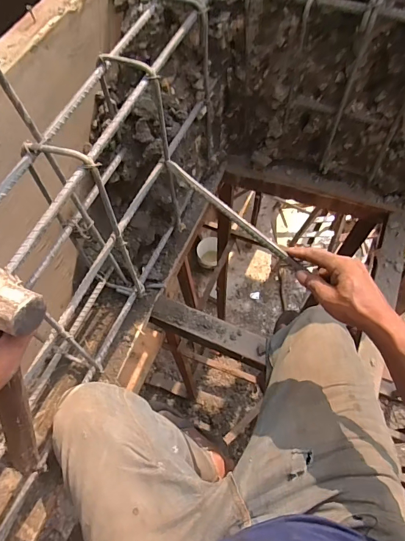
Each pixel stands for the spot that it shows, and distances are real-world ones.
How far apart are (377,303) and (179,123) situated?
434 mm

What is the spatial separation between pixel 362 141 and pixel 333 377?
0.47 metres

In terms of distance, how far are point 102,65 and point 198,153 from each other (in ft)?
1.02

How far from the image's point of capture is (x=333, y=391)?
1.831 feet

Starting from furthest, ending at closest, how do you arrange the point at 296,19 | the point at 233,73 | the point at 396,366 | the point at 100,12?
the point at 233,73
the point at 296,19
the point at 100,12
the point at 396,366

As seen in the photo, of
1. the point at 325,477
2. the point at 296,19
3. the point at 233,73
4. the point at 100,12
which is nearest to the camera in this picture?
the point at 325,477

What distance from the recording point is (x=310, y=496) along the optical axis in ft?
1.56

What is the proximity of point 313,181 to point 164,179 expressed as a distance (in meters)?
0.37

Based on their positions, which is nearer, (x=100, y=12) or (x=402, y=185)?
(x=100, y=12)

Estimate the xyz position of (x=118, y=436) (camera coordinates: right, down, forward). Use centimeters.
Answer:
(-11.8, 23.2, 51.0)

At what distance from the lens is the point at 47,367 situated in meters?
0.63

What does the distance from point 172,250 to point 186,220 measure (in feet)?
0.26

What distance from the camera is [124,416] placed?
538 millimetres

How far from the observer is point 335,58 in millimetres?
652

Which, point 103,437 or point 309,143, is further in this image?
point 309,143

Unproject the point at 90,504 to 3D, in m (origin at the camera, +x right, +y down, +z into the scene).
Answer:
(-0.147, 0.306, 0.479)

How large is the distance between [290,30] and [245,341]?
57.0cm

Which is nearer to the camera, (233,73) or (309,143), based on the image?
(233,73)

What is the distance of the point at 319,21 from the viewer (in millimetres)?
618

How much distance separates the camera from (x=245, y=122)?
31.72 inches

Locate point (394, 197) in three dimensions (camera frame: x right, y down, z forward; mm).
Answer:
(428, -162, 813)

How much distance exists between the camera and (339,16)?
61.0 centimetres

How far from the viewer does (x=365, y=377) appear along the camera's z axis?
58.2cm
